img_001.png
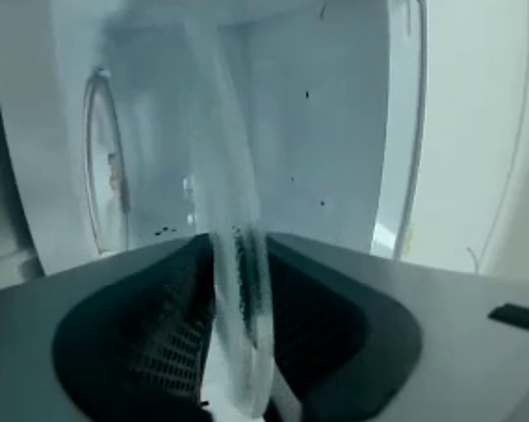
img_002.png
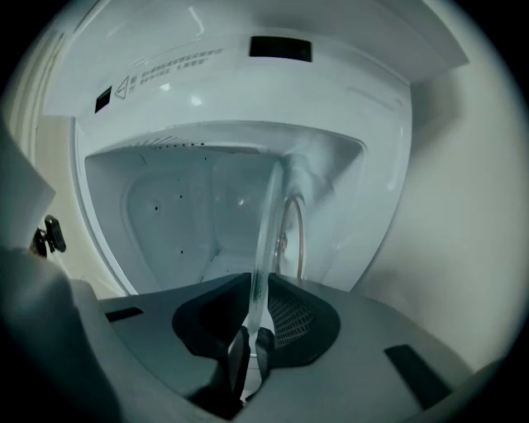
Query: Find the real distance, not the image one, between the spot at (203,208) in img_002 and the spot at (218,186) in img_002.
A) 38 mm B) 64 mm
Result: B
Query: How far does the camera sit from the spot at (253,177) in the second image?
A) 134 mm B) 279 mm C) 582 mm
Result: B
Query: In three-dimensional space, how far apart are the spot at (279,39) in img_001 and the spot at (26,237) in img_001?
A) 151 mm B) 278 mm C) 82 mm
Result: B
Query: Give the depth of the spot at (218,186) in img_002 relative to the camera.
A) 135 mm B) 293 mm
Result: B
